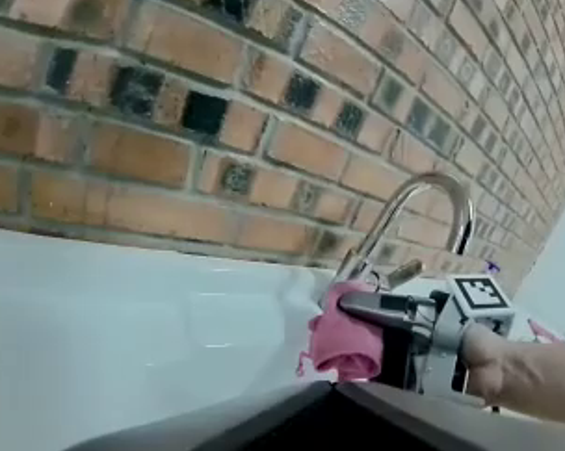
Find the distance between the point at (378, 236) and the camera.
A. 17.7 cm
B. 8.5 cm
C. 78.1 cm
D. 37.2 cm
D.

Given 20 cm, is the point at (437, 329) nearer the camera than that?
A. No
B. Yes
A.

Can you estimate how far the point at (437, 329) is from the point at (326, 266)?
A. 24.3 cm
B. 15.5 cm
A.

